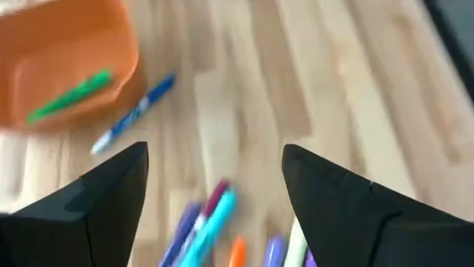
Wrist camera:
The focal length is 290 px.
If the arm picks up the blue-and-white marker at pixel column 158, row 91 and sets it down on the purple marker at pixel column 277, row 243, is its sideways motion in the image leftward? Answer: no
Reading the image from its top edge downward, does the green marker at pixel column 100, row 79 come after the purple marker at pixel column 277, row 243? Answer: no
If a hand at the photo's centre retreats from the green marker at pixel column 100, row 79, does it go left or right? Answer: right
Which of the blue-and-white marker at pixel column 158, row 91 or the purple marker at pixel column 277, row 243 sits with a smaller gap to the image's upper border? Answer: the blue-and-white marker
If a pan meant to centre the green marker at pixel column 100, row 79 went the right way but far too far, which edge of the view would the green marker at pixel column 100, row 79 drift toward, left or right? Answer: right
